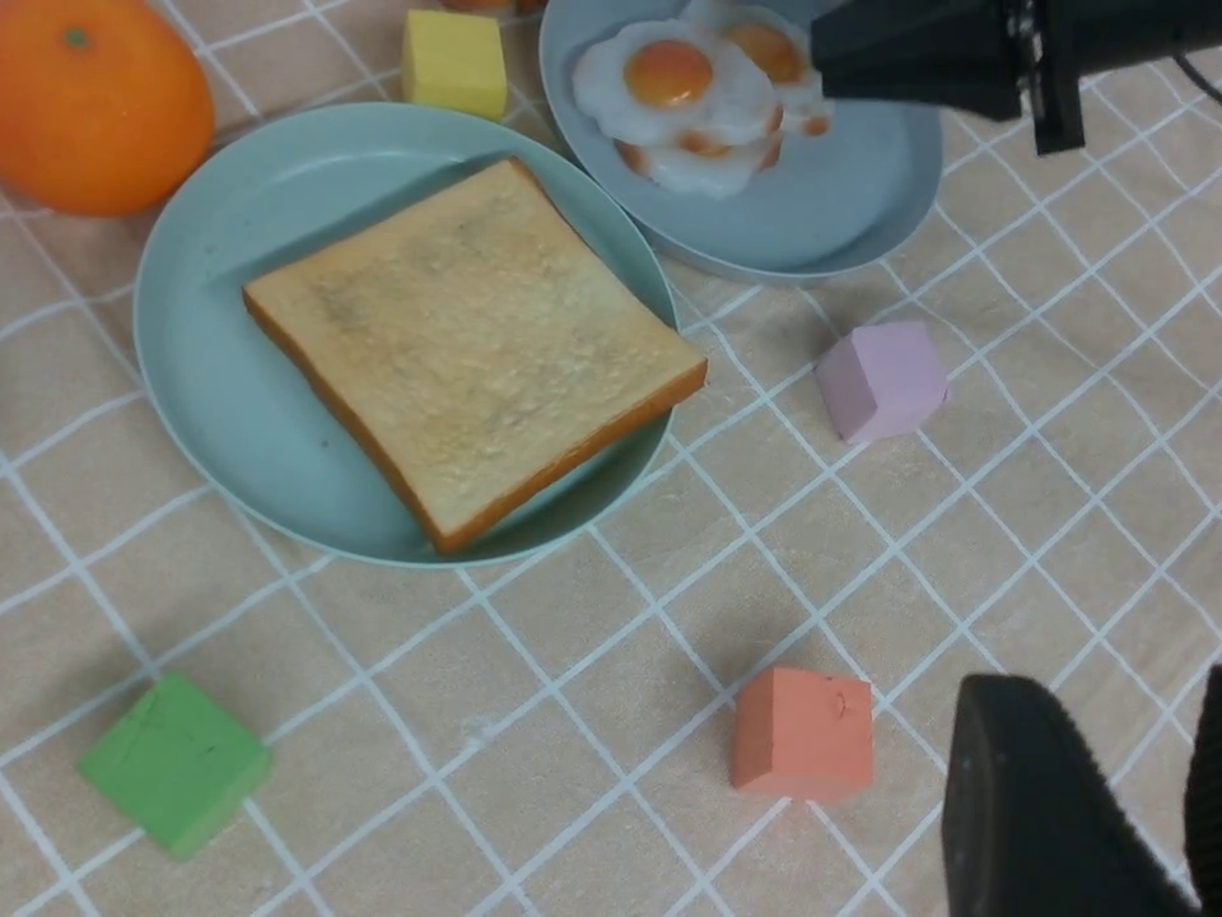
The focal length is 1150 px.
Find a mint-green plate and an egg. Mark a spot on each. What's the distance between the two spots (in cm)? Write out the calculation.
Mint-green plate: pixel (341, 163), depth ≈ 44.3 cm
Egg: pixel (675, 91), depth ≈ 49.6 cm
Gap in the image plane ≈ 13.6 cm
Depth gap = 49.6 - 44.3 = 5.3 cm
Straight-line distance = √(gap in the image plane² + depth gap²) = √(13.6² + 5.3²) = 14.6 cm
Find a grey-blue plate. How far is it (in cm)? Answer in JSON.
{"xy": [833, 208], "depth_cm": 52.2}
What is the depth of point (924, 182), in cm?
53.4
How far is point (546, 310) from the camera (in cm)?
41.6
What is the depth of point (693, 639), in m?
0.412
